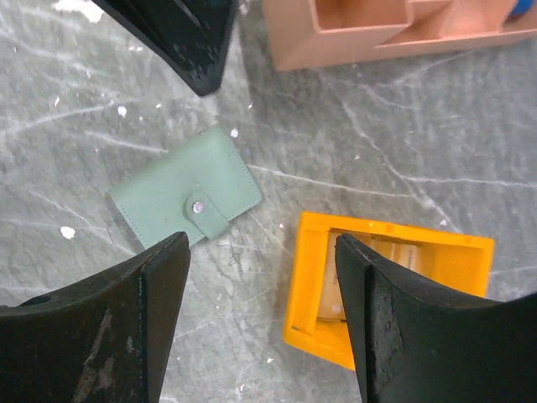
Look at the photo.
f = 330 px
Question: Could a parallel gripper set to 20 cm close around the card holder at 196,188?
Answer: yes

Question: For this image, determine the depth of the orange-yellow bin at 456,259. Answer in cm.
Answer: 32.9 cm

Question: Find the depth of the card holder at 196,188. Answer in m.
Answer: 0.275 m

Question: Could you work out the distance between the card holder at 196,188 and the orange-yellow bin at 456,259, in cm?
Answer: 26.2 cm

